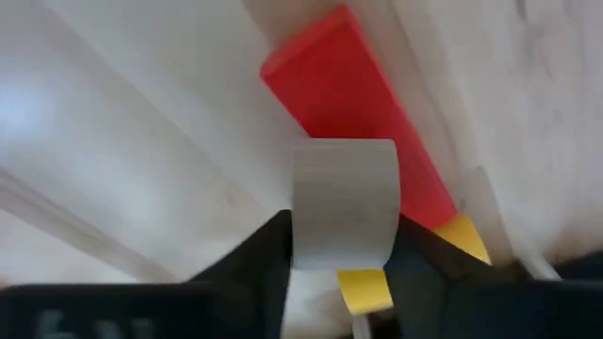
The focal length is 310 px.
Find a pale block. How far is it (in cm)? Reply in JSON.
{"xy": [344, 199], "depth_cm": 8.7}
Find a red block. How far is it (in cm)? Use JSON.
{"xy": [349, 123], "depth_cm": 10.2}
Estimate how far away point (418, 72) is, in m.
0.11
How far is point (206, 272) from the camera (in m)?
0.06
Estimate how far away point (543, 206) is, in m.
0.15
